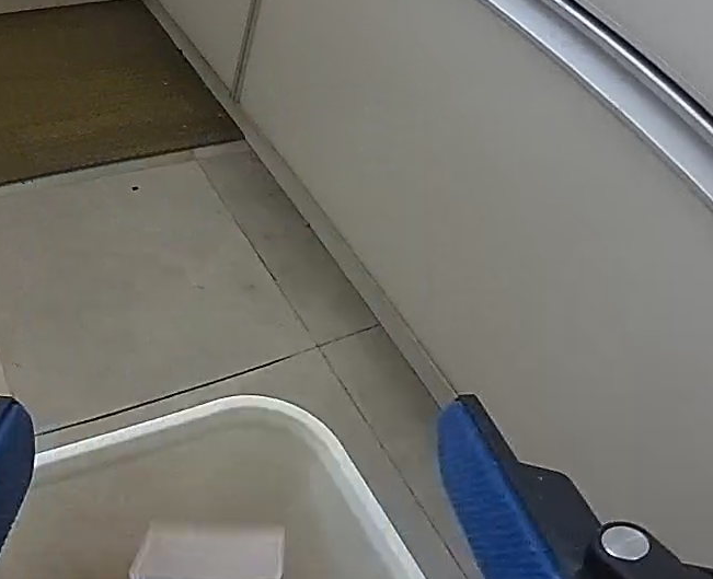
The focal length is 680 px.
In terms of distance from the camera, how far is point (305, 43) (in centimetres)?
61.6

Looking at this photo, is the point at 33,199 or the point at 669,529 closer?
the point at 669,529

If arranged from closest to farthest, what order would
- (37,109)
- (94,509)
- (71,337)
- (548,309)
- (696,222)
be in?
(94,509) < (696,222) < (548,309) < (71,337) < (37,109)

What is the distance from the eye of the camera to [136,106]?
0.829 meters

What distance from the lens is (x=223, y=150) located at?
0.826 metres

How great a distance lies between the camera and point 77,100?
80.2cm

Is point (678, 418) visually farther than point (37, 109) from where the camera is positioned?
No

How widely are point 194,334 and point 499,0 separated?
412 millimetres

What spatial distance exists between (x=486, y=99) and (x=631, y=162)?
0.405ft

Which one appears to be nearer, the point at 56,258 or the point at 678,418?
the point at 678,418

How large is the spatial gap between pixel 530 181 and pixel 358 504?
0.260 m

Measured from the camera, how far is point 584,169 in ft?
1.353

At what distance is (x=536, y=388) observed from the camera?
0.498 meters

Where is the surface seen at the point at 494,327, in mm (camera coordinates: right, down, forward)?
(108, 30, 520)

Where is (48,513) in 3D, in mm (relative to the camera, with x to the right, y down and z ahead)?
(-134, 104, 270)

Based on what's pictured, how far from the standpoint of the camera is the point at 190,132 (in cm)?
82.6

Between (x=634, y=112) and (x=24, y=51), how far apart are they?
82.0 centimetres

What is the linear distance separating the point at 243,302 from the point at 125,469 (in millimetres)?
408

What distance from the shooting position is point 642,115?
1.206 feet

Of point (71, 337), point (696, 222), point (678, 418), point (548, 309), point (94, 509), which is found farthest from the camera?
point (71, 337)

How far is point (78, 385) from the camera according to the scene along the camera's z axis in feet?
1.845

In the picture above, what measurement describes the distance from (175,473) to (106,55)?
77.2 cm

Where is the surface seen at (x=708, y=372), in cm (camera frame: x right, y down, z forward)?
(21.7, 5.3, 37.3)
